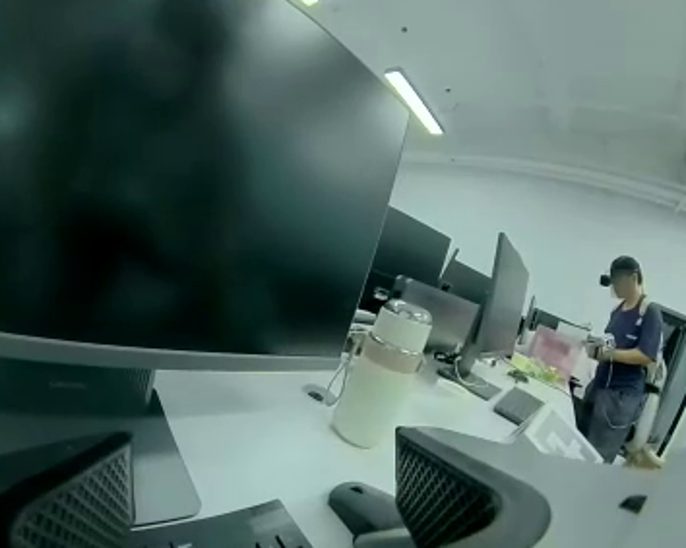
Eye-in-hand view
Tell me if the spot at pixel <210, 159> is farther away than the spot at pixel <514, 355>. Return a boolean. False
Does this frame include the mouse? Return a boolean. True
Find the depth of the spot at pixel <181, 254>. Approximately 18.1 cm.
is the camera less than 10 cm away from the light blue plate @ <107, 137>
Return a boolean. There isn't a light blue plate in this view.
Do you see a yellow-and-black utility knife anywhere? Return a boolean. False
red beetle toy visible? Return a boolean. False
